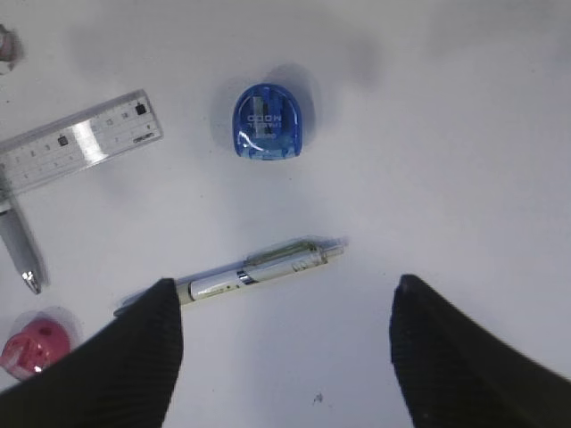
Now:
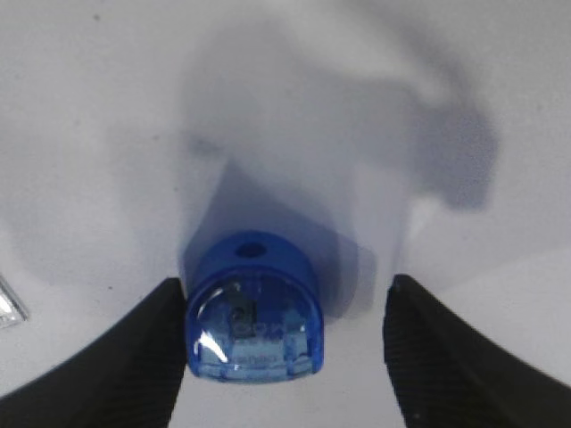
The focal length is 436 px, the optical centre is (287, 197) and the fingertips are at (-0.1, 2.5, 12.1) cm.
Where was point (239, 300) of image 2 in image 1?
[258, 102]
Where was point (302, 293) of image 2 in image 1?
[290, 104]
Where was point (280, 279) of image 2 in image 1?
[278, 92]
